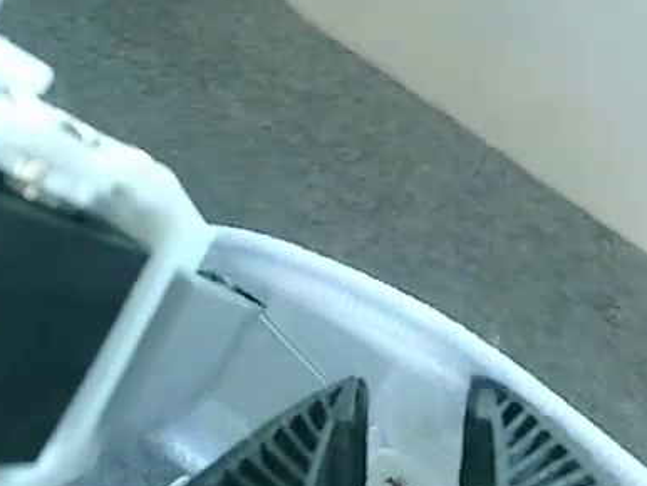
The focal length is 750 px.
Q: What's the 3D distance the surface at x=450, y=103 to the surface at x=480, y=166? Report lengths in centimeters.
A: I'd say 5.9 cm.
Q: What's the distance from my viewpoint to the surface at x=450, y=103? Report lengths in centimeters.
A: Somewhere near 54.4 cm.
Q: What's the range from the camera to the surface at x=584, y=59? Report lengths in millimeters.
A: I'd say 444 mm.
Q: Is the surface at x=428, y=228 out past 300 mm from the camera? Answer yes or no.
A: yes
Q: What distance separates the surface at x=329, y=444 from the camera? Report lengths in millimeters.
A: Depth: 112 mm.
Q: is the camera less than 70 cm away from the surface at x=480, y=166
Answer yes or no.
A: yes
